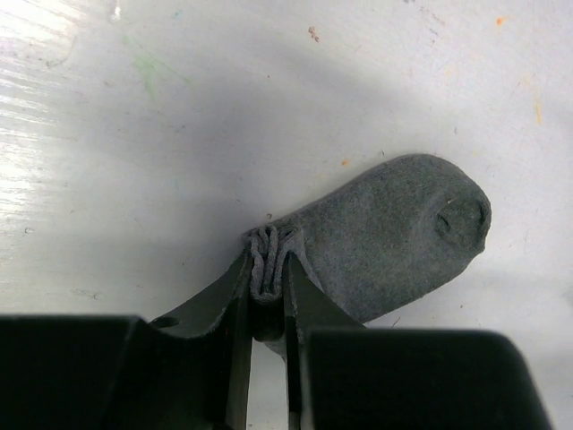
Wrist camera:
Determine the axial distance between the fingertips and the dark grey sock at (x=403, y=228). 2.9 centimetres
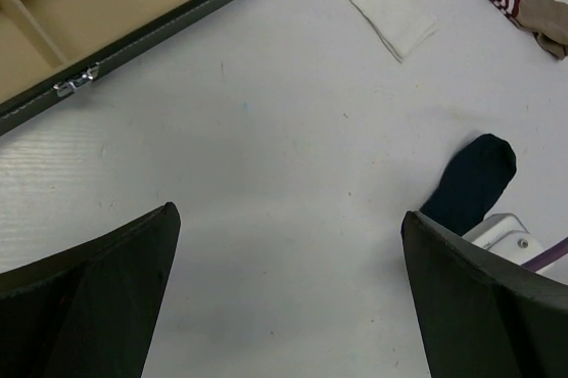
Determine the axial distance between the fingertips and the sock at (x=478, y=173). 21.9 centimetres
